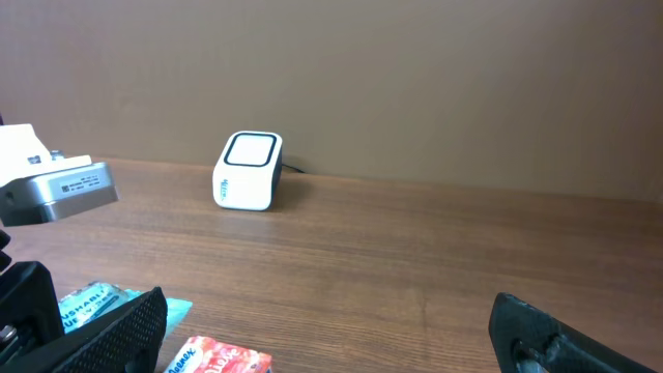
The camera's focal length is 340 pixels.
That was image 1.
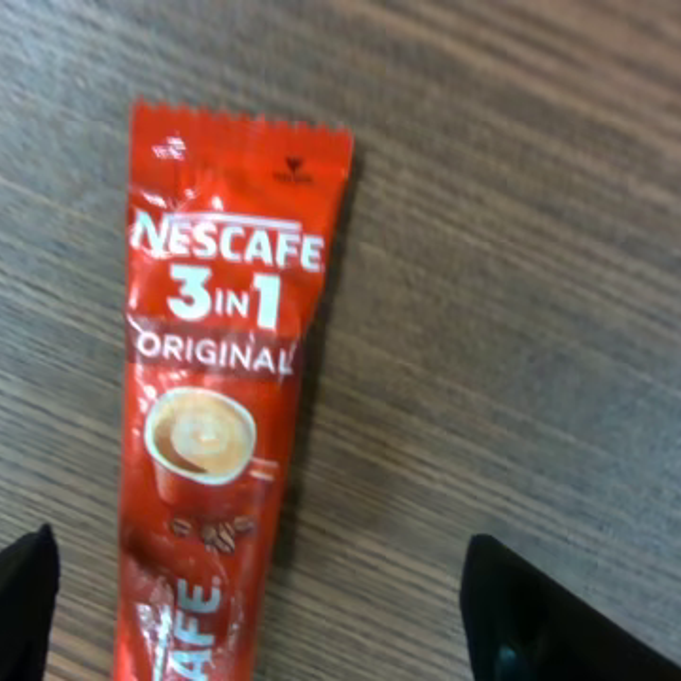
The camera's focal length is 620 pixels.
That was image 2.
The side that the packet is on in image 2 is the left.
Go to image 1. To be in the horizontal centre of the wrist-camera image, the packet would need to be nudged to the right.
